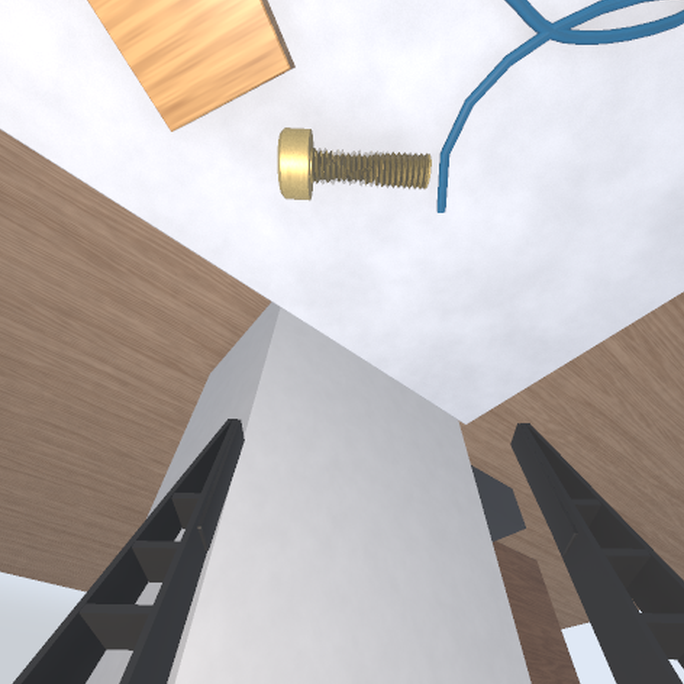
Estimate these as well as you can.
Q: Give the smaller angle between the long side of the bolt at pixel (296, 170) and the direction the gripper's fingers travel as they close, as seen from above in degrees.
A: approx. 2°
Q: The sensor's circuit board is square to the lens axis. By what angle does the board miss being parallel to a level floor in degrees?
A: approx. 40°
